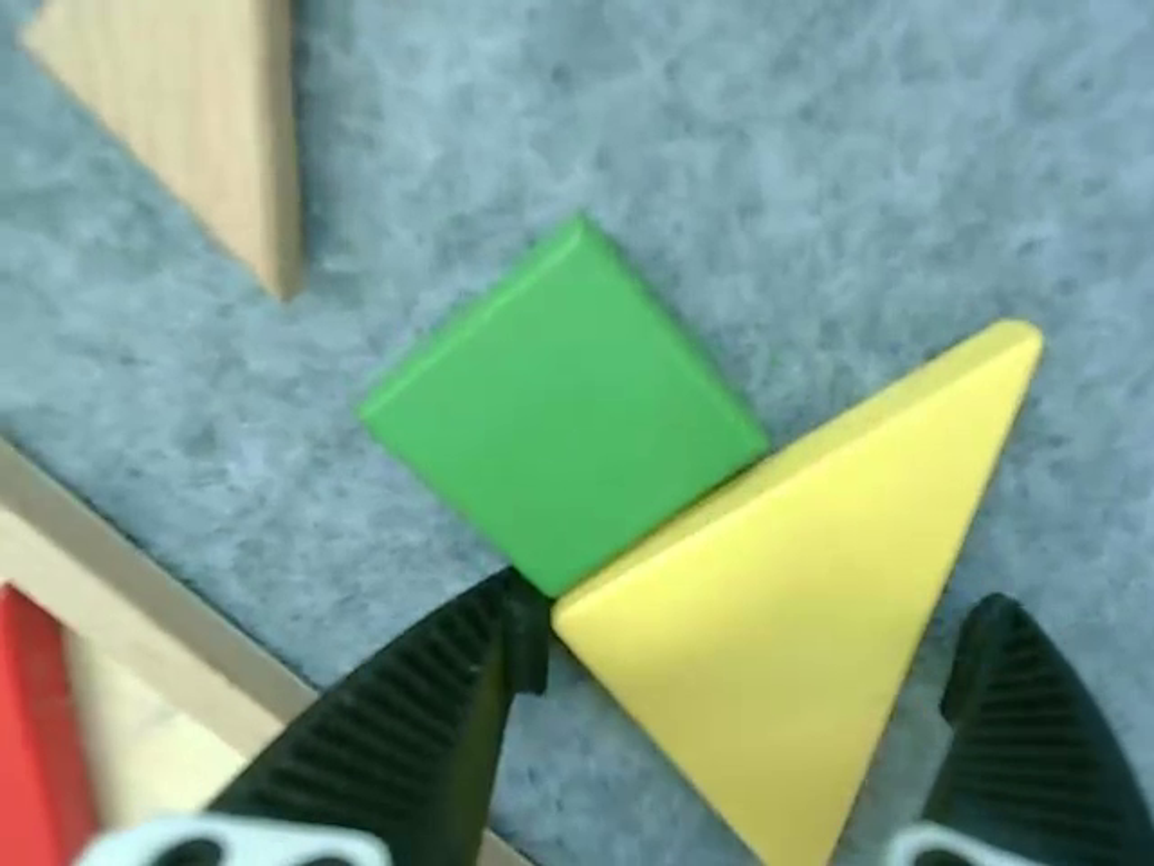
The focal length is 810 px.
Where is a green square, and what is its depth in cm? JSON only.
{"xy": [558, 405], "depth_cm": 9.2}
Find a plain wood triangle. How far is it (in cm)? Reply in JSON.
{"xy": [181, 109], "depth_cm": 8.0}
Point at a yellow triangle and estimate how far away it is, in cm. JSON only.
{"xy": [792, 578], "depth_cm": 10.0}
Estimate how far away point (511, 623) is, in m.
0.103
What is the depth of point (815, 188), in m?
0.091
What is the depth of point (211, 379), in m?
0.102
